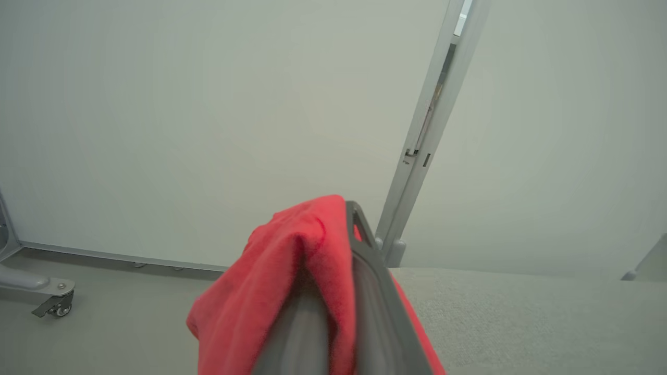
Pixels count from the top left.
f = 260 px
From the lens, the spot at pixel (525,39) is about 21 inches away.
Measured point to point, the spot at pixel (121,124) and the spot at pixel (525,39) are 36 inches apart.
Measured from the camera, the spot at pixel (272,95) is 22 inches away.
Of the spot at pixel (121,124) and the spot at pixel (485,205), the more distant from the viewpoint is the spot at pixel (485,205).
